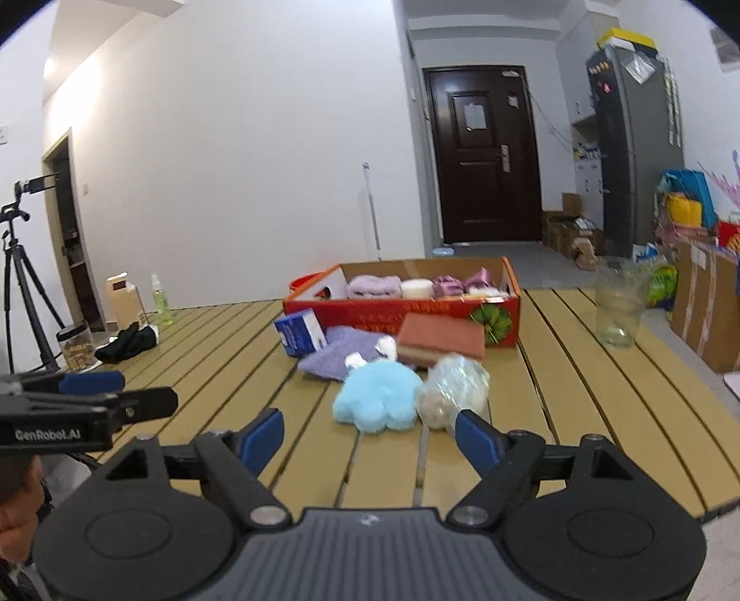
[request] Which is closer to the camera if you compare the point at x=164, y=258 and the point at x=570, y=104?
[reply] the point at x=164, y=258
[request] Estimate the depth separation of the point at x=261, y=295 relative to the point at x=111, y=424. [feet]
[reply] 6.2 feet
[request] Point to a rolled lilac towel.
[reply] x=373, y=285
